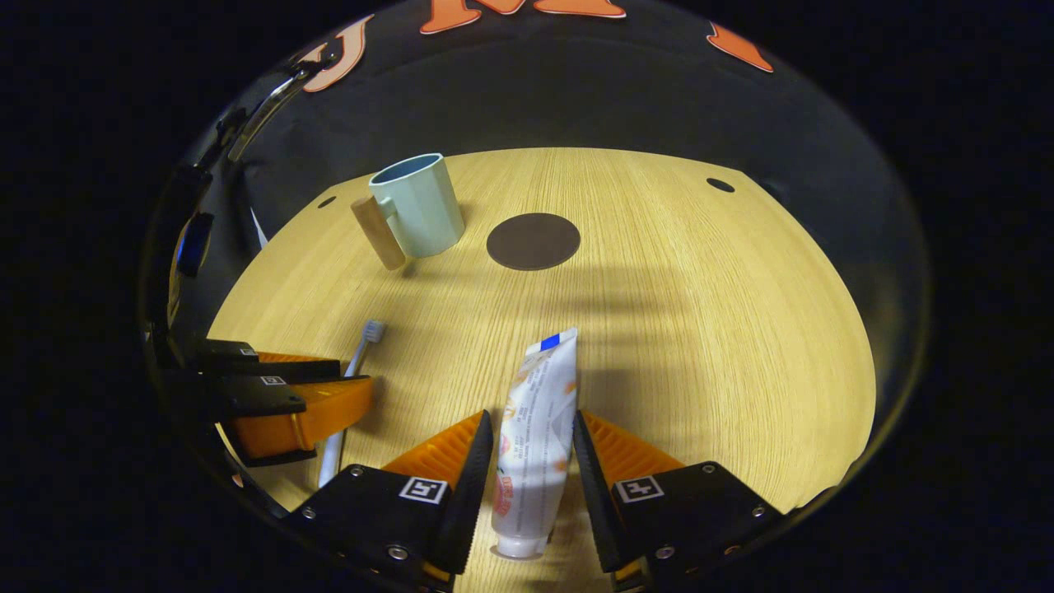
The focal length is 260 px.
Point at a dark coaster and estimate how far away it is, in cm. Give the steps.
Location: (532, 241)
Endpoints: (486, 245), (580, 237)
Size in the image = sqrt((580 - 486)^2 + (245 - 237)^2) = 94 px
Real size: about 9.1 cm
Depth = focal length * real size / size in the image = 260 * 9.1 / 94 = 25.2 cm
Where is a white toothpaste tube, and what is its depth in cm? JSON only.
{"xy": [543, 394], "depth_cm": 13.5}
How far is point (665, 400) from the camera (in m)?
0.145
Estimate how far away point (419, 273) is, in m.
0.236
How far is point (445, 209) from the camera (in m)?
0.227
